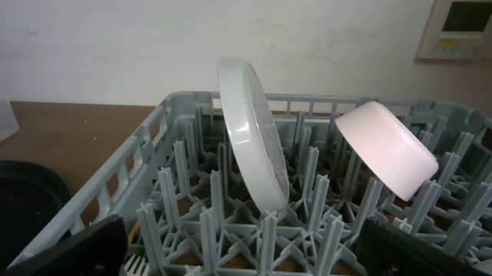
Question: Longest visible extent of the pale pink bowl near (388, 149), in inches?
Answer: 4.0 in

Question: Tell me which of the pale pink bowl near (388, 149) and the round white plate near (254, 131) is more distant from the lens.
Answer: the pale pink bowl

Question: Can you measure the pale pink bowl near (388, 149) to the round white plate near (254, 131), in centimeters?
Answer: 14.0 cm

